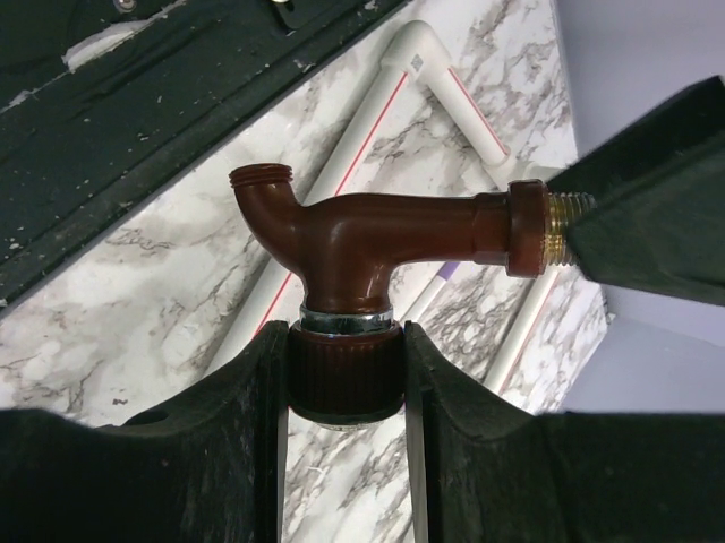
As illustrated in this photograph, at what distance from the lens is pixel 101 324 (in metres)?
0.29

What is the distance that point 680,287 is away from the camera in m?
0.08

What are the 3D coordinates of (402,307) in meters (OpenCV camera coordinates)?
(0.039, 0.034, 0.470)

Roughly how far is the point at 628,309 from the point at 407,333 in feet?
2.92

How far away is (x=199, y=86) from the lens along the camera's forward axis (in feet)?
0.96

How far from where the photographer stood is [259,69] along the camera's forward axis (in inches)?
12.44

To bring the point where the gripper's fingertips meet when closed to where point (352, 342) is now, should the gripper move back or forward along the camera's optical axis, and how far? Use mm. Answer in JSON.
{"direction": "back", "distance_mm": 26}

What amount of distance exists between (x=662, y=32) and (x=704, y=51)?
0.158 feet

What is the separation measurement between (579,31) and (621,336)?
0.58 meters

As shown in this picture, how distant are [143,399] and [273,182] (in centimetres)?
25.9

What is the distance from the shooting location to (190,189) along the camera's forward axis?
0.31m

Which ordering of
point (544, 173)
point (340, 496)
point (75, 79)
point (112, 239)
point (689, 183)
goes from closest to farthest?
point (689, 183), point (75, 79), point (112, 239), point (544, 173), point (340, 496)

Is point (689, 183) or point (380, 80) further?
point (380, 80)

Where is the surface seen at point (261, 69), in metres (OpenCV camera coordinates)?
(-0.075, -0.147, 0.317)

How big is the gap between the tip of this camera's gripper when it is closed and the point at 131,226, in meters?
0.21

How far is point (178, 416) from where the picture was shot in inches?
2.83

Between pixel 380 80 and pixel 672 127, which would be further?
pixel 380 80

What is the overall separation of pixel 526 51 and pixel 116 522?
0.56 m

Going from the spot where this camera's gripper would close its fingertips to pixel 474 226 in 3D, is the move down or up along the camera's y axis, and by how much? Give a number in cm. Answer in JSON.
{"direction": "up", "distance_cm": 3.2}

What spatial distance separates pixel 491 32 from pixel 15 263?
0.45 metres

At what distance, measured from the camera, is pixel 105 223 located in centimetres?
28.0

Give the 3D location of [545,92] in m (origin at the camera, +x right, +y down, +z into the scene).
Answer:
(0.217, -0.221, 0.533)

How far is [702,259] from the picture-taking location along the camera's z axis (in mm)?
77

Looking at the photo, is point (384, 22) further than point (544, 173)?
No

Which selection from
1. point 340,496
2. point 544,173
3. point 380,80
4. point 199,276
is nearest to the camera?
point 199,276

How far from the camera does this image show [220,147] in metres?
0.31

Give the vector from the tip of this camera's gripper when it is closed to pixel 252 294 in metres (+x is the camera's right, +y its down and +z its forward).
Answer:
(-0.082, -0.004, 0.193)
